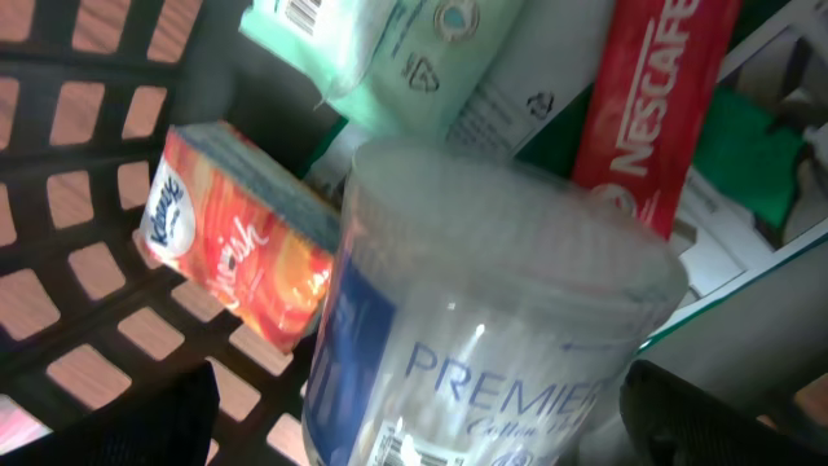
Question: In the wrist camera, up or down from the end effector centerline, how far is the pale green pouch seen at (x=392, y=56) in millimeters? Number only. Positive means up.
Answer: 65

Question: Quick check: fingertips to the pale green pouch seen at (x=392, y=56), along the approach axis, how far in millimeters? Number only.
Answer: 63

Question: Left/right offset of the pale green pouch seen at (x=392, y=56) with respect to the end effector in millimeters? Number only. Count right as positive.
Answer: -6

